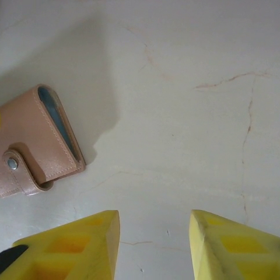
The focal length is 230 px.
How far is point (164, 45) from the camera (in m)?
0.152
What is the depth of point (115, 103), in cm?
17.3
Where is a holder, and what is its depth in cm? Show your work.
Pixel: (33, 143)
Edge pixels: (3, 105), (49, 189)
Apparent size = sqrt((49 - 3)^2 + (189 - 105)^2) = 96 px
Actual size: about 7.8 cm
Distance = focal length * actual size / apparent size = 230 * 7.8 / 96 = 18.7 cm
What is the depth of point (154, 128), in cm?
16.8
